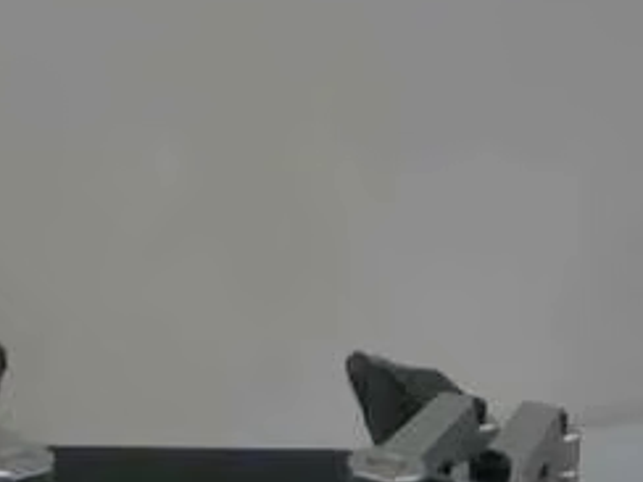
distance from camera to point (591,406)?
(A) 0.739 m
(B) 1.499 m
A
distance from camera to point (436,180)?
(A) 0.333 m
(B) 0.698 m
B
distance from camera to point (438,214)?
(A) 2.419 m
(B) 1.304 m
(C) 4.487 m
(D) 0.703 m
D
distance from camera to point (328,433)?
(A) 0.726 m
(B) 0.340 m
A
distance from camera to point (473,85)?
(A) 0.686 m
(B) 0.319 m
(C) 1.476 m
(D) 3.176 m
A
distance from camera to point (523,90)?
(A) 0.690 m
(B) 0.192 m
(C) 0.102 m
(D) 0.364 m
A
